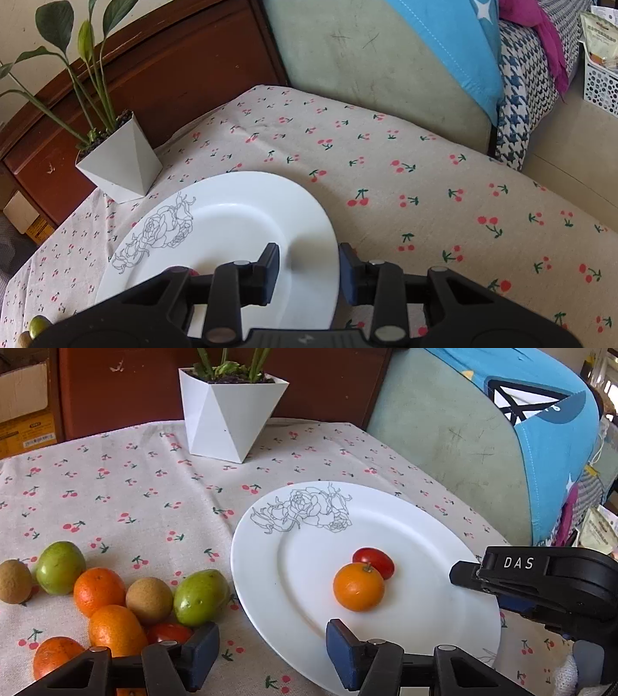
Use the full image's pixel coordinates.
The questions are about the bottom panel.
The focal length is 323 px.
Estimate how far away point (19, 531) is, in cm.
18.4
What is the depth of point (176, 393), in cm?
31.4
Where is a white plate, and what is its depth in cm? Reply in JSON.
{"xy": [424, 556], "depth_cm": 23.1}
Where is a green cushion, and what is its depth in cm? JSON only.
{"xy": [446, 438], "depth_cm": 38.0}
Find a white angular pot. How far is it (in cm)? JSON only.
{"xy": [230, 417], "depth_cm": 26.9}
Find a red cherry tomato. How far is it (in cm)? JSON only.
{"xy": [375, 560], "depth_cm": 20.1}
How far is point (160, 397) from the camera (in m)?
0.309
